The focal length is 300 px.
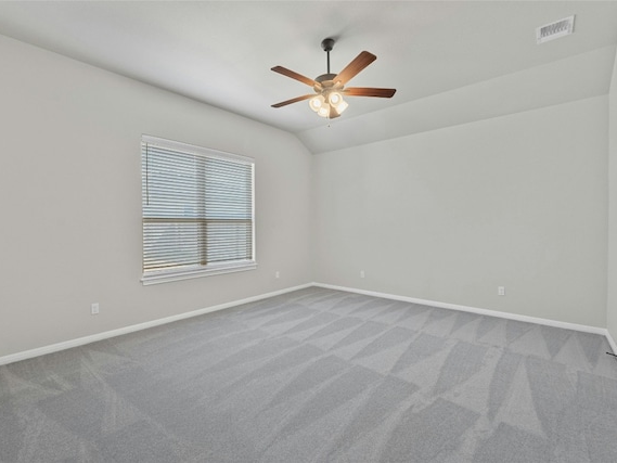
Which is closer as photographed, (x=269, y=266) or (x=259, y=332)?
(x=259, y=332)

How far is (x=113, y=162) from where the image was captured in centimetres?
348

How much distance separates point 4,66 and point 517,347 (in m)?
5.78

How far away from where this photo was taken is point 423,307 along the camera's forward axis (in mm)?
4766

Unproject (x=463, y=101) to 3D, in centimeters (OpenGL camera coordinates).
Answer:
(207, 175, -414)

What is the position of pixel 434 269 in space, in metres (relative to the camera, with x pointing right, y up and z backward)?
(1.97, -0.60, -4.84)

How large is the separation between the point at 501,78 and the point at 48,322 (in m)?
5.73

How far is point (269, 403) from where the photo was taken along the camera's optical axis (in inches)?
86.3

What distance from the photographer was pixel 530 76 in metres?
3.58

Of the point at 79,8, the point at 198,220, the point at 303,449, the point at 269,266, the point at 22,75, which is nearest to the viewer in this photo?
the point at 303,449

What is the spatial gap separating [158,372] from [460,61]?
14.2 ft

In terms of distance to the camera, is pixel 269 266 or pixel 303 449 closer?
pixel 303 449

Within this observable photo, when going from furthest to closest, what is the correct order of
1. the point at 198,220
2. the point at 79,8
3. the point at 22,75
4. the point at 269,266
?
1. the point at 269,266
2. the point at 198,220
3. the point at 22,75
4. the point at 79,8

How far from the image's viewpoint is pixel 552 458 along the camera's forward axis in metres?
1.72

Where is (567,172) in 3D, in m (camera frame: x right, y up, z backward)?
(3.16, 0.72, -3.81)

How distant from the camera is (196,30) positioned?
8.91 ft

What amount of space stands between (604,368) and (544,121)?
287 cm

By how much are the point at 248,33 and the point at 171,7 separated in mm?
658

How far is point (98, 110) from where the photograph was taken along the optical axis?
3340 mm

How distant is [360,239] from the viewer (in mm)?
5702

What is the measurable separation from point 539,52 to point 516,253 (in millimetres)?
2374

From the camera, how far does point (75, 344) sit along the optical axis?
10.4 feet

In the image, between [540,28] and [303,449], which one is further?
[540,28]
